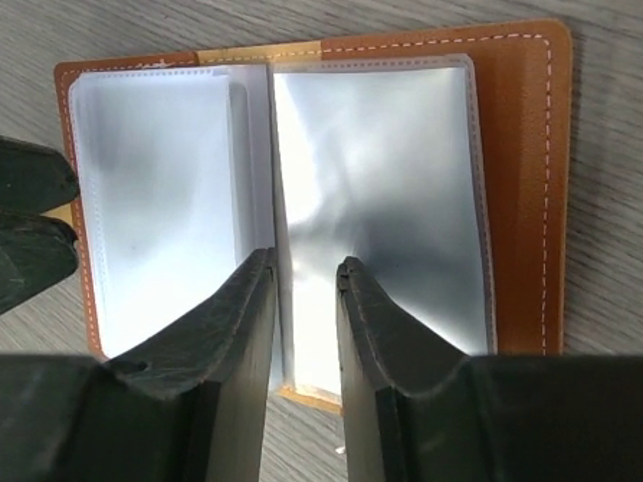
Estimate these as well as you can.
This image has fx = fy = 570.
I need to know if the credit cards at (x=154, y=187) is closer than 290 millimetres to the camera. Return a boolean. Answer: True
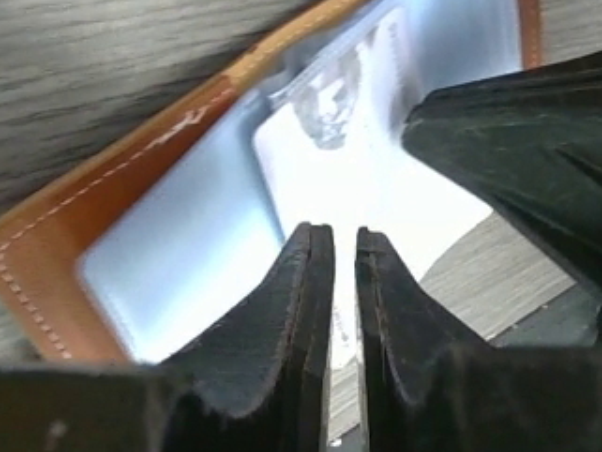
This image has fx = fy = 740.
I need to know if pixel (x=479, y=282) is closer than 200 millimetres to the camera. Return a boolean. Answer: False
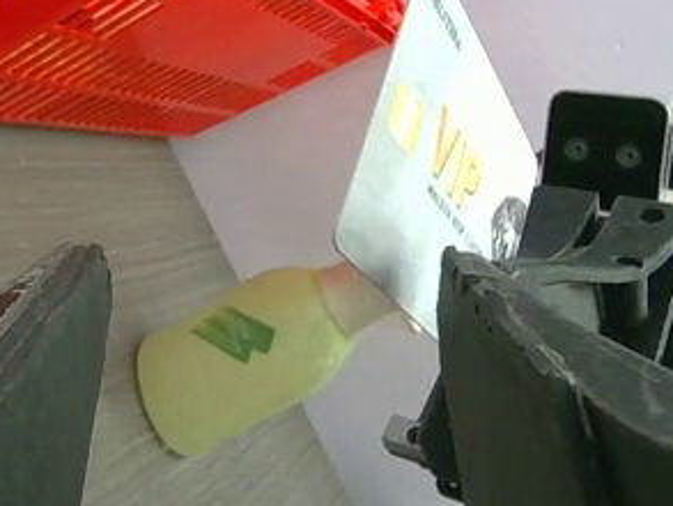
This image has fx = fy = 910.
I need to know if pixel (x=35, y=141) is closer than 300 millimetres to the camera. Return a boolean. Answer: False
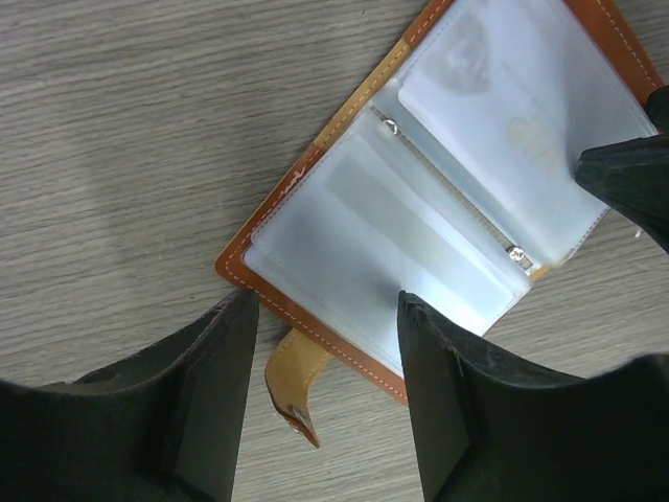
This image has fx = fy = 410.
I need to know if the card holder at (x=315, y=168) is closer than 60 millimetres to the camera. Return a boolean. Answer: False
